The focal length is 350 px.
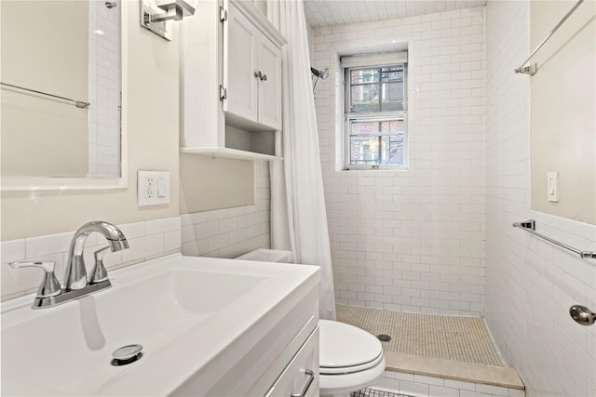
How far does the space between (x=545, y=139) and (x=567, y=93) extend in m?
0.26

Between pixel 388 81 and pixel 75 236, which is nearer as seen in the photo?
pixel 75 236

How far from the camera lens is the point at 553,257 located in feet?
4.50

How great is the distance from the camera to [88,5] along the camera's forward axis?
0.99 metres

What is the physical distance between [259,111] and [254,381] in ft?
4.12

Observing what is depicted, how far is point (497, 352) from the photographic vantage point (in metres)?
2.21

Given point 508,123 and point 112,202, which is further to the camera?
point 508,123

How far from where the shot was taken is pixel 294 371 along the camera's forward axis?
89 centimetres

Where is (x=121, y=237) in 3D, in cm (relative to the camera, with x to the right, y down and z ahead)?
(-40, 9, 78)

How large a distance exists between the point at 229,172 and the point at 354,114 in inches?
70.4

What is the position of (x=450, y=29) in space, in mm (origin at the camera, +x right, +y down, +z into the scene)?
(1217, -1355, 2762)

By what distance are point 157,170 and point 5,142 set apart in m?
0.46

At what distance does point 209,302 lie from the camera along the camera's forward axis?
104 cm

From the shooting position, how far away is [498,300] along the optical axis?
227 centimetres

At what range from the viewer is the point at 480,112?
270cm

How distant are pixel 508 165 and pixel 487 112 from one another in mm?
758

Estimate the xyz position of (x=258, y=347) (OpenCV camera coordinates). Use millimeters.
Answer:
(-80, 301, 698)

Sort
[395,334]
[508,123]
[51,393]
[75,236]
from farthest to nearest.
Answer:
[395,334] → [508,123] → [75,236] → [51,393]

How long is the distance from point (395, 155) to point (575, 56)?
1.93 meters

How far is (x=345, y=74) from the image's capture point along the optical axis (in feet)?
10.6

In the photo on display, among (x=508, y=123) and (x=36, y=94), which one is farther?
(x=508, y=123)

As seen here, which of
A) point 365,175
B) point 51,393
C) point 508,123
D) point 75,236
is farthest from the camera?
point 365,175

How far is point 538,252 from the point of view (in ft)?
5.03
